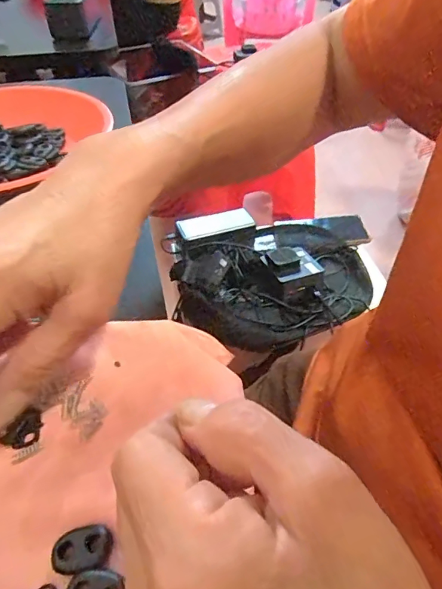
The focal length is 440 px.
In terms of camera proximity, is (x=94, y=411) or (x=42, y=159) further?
(x=42, y=159)

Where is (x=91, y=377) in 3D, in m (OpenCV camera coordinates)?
(-0.066, 0.041, 0.231)

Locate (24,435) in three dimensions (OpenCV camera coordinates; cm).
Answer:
(-9.0, 6.4, 21.1)

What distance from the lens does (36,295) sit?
0.572 ft

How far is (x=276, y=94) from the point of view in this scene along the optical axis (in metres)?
0.29

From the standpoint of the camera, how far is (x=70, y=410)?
0.22 meters

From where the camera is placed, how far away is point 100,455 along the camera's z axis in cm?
20.4

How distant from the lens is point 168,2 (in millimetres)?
1640

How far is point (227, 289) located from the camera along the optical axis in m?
0.66

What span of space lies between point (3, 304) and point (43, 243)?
0.03 meters

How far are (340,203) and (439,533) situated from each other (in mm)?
1435

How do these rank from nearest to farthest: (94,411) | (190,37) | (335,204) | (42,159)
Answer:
(94,411) < (42,159) < (335,204) < (190,37)

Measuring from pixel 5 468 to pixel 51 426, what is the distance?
0.079 ft

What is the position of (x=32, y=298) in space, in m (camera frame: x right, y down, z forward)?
(-0.072, 0.001, 0.173)

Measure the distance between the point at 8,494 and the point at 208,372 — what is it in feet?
0.33

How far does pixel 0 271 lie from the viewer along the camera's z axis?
6.49 inches

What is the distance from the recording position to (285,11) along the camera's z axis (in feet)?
7.13

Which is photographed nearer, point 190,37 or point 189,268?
point 189,268

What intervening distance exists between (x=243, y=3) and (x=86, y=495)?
8.378 ft

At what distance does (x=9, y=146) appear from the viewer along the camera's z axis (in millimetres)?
370

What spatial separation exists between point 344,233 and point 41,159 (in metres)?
0.53

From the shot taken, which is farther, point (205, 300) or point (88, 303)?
point (205, 300)

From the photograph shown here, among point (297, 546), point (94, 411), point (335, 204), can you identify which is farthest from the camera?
point (335, 204)
